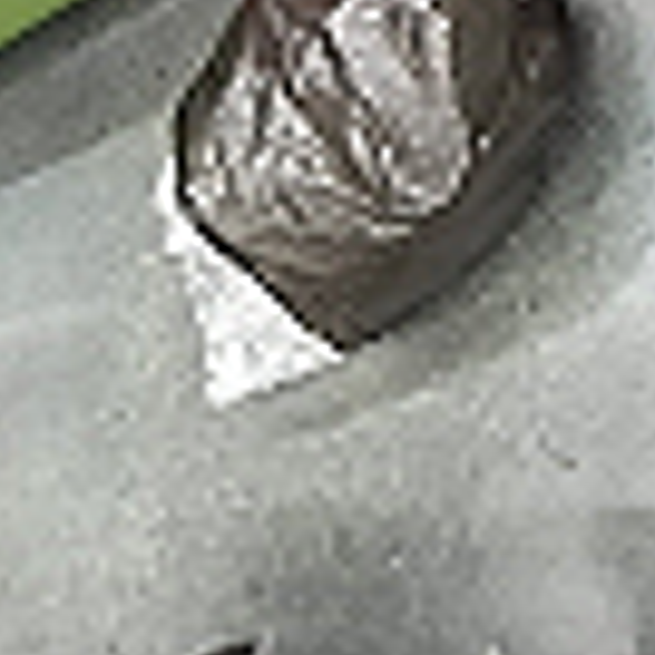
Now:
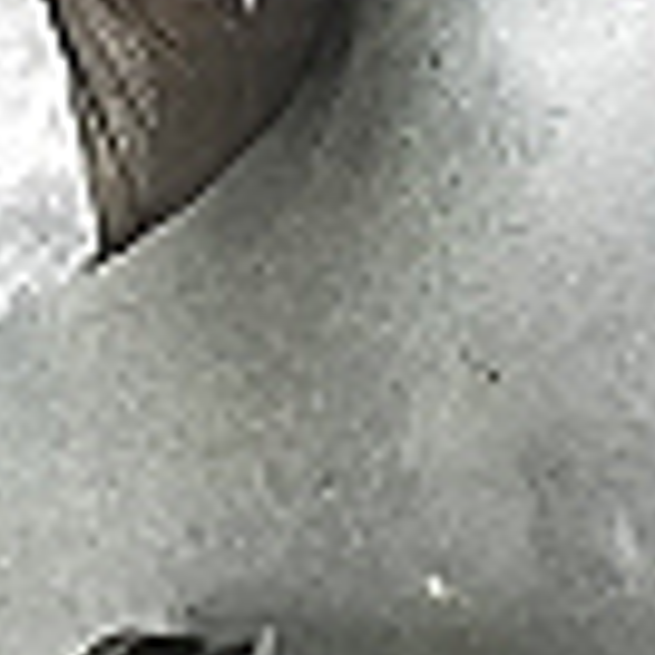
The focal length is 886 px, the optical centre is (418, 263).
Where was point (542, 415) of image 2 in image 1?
[612, 504]
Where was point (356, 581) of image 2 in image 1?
[414, 648]
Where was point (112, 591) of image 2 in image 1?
[161, 640]
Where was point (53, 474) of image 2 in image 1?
[114, 521]
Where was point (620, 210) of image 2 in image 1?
out of view
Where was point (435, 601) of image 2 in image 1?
out of view
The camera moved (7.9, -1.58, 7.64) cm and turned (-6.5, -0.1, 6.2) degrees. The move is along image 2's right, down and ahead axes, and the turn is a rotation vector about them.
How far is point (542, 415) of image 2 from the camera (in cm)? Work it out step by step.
Same point in image 1: (612, 504)
Lens distortion: small
Corrected for the turn = (612, 504) rotated by (6.5, 0.1, -6.2) degrees = (628, 377)
Parallax in x = 628 − 542 = 86 px
Pixels from centre = 628 − 418 = 210 px
Depth = (focal length × move right − pixels from centre × move ahead) / parallax = (886 × 7.9 − 210 × 7.64) / 86 = (6999.4 − 1604.4) / 86 = 5395 / 86 = 62.7 cm
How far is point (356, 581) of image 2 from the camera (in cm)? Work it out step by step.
Same point in image 1: (414, 648)
Lens distortion: small
Corrected for the turn = (414, 648) rotated by (6.5, 0.1, -6.2) degrees = (450, 532)
Parallax in x = 450 − 356 = 94 px
Pixels from centre = 450 − 418 = 32 px
Depth = (focal length × move right − pixels from centre × move ahead) / parallax = (886 × 7.9 − 32 × 7.64) / 94 = (6999.4 − 244.48) / 94 = 6754.92 / 94 = 71.9 cm
